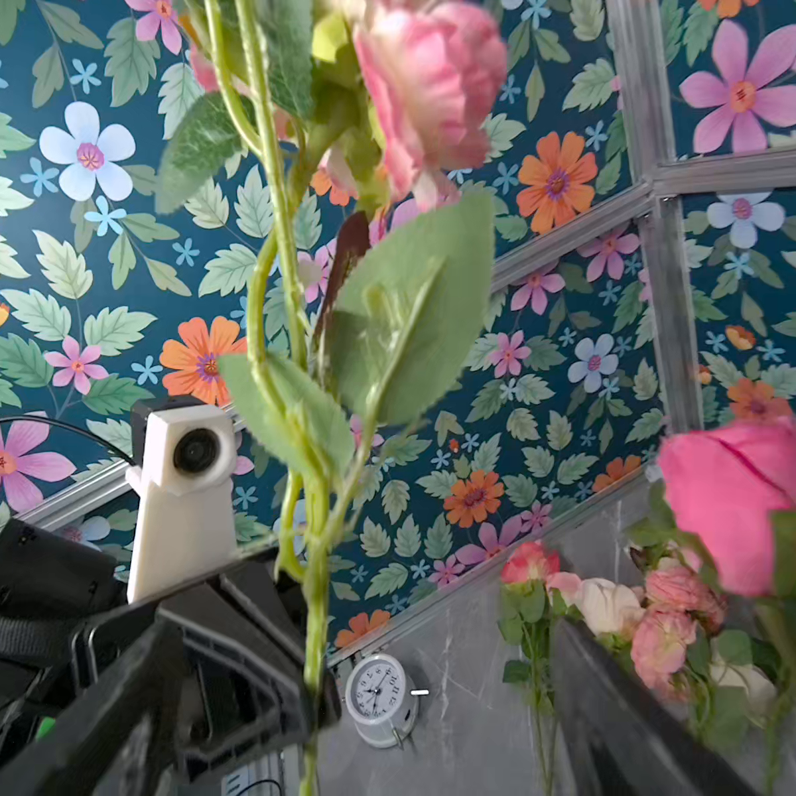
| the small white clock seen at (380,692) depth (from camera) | 55 centimetres |
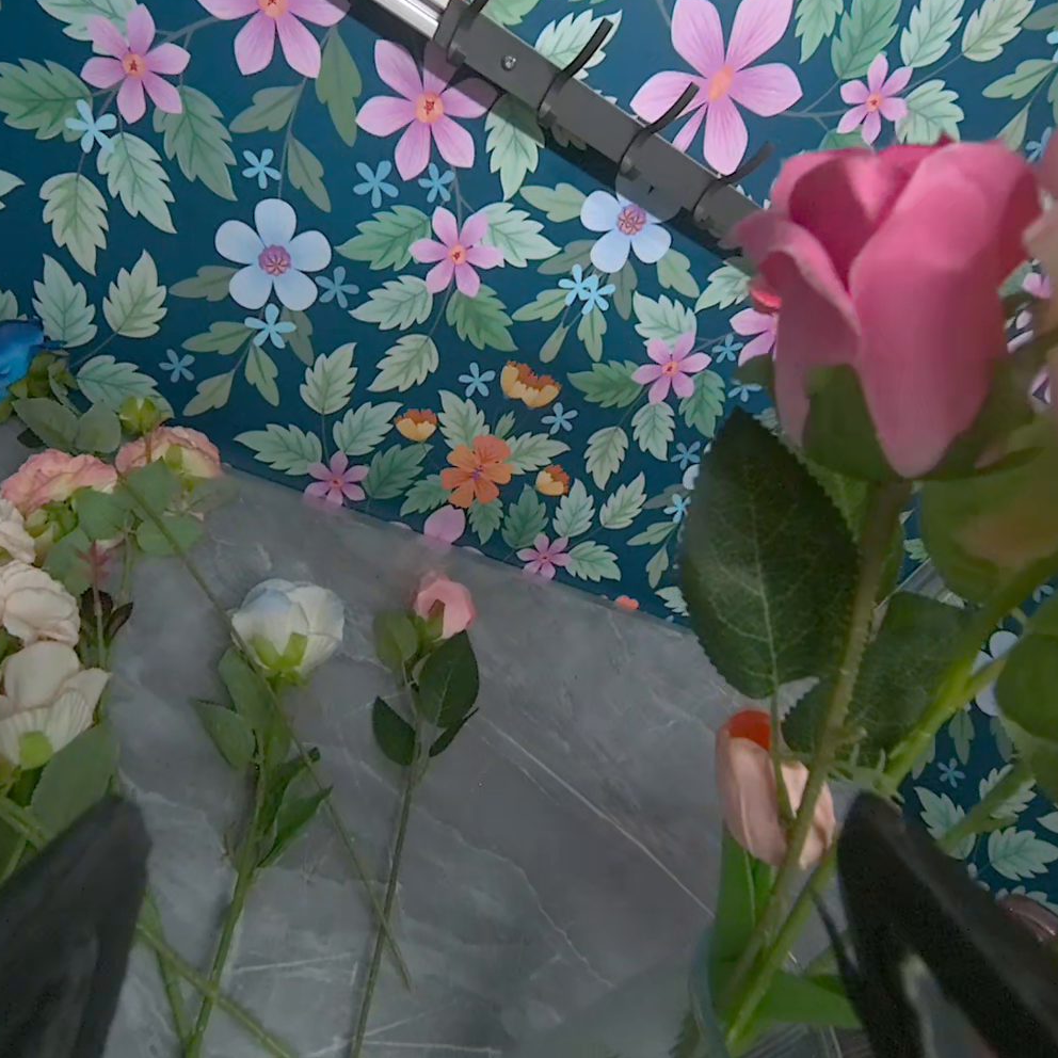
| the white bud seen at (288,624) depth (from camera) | 48 centimetres |
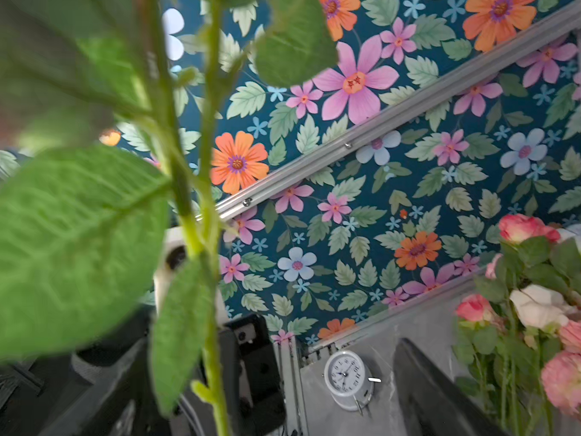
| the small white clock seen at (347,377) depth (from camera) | 54 centimetres |
